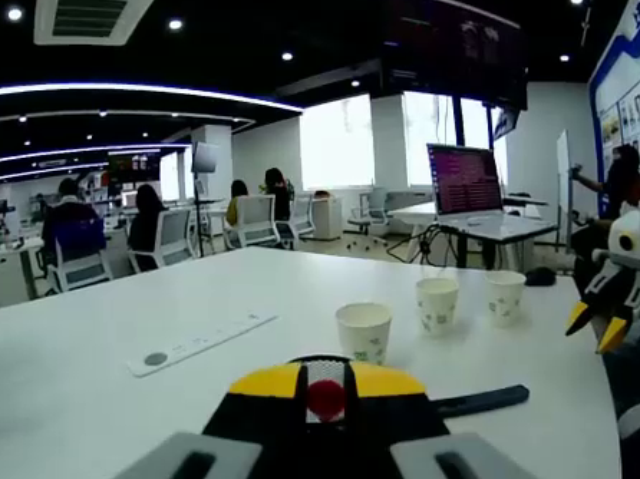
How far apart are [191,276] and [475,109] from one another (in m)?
4.23

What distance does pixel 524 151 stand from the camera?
348.5 cm

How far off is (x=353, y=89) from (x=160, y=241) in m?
4.14

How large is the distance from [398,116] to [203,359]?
4886 mm

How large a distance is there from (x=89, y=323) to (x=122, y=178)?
2.91 meters

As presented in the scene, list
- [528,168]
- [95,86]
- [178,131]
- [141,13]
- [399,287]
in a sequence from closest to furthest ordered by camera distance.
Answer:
[399,287] < [141,13] < [95,86] < [528,168] < [178,131]

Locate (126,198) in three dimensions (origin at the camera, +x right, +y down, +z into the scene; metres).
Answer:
(-2.151, -0.444, 2.872)

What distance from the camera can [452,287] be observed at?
451 millimetres

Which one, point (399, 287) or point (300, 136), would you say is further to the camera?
point (300, 136)

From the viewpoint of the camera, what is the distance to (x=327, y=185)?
545.4 centimetres

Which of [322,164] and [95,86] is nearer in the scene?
[95,86]

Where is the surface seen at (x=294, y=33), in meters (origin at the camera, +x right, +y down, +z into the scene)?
(-0.290, -2.410, 2.962)

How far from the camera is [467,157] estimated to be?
2.961 ft

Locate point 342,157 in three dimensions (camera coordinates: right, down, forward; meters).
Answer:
(0.397, -1.461, 5.242)

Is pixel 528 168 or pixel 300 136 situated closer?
pixel 528 168

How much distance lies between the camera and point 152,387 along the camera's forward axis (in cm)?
33.0

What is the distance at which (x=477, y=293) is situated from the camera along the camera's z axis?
23.61 inches

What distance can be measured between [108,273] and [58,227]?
0.61m

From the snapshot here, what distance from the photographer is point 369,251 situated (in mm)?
3945

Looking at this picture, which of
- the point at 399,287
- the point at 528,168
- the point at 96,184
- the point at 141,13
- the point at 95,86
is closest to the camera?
the point at 399,287

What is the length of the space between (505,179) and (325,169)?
3140mm

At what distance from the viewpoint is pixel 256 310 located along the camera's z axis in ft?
1.99

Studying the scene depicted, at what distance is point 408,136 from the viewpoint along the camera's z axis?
14.759 feet
